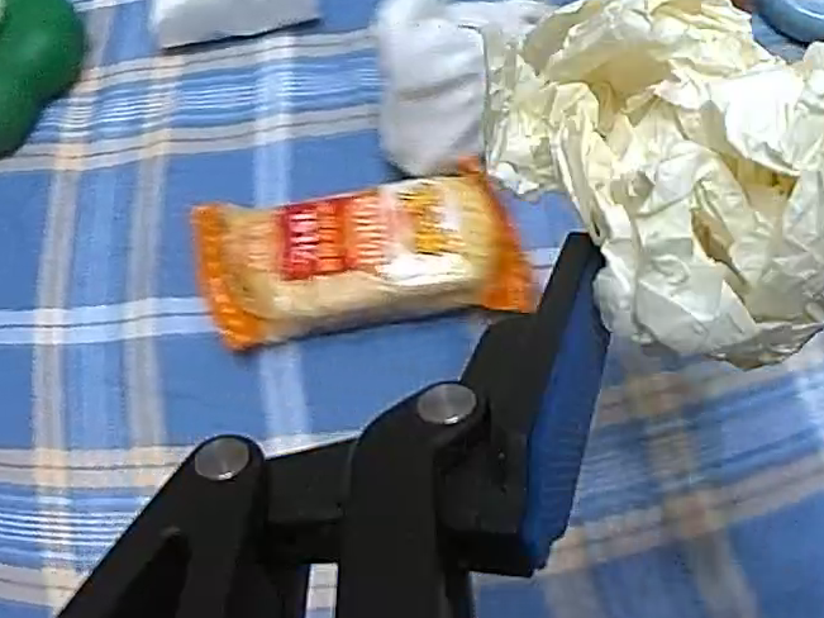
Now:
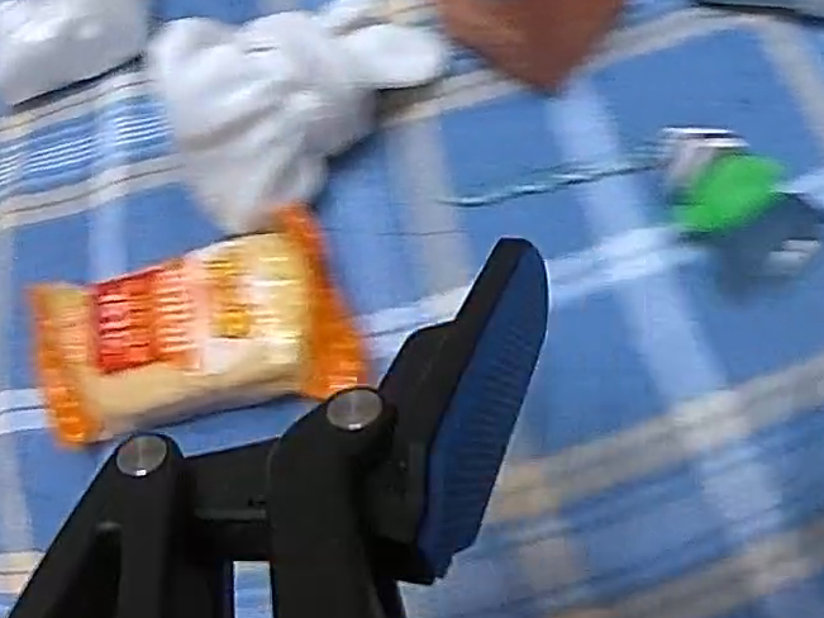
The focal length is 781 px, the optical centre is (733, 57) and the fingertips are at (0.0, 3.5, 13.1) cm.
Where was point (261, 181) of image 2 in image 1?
[452, 134]
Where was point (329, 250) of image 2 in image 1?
[503, 196]
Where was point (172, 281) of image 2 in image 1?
[367, 206]
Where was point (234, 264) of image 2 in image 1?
[428, 196]
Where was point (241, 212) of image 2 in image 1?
[426, 158]
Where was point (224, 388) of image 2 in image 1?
[406, 298]
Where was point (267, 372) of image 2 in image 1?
[452, 286]
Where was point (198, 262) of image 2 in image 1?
[390, 193]
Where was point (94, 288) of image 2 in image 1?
[277, 209]
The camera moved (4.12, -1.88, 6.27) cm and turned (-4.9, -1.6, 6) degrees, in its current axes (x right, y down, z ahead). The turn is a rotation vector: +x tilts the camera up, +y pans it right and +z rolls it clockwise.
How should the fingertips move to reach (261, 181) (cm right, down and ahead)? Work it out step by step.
Same point in image 1: (452, 134)
Lens distortion: too large to triangulate
Depth ≈ 16.7 cm
Right of the camera ≈ -11.8 cm
Down from the camera ≈ 3.1 cm
Offset = (right, down, depth) - fingertips = (-11.8, 3.1, 16.7) - (0.0, 3.5, 13.1) = (-11.8, -0.4, 3.6) cm
If I closed now, would that point be between the fingertips? no
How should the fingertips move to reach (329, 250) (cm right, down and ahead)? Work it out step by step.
Same point in image 1: (503, 196)
Lens distortion: too large to triangulate
Depth ≈ 18.3 cm
Right of the camera ≈ -10.7 cm
Down from the camera ≈ 5.1 cm
Offset = (right, down, depth) - fingertips = (-10.7, 5.1, 18.3) - (0.0, 3.5, 13.1) = (-10.7, 1.6, 5.2) cm
If I closed now, would that point be between the fingertips? no
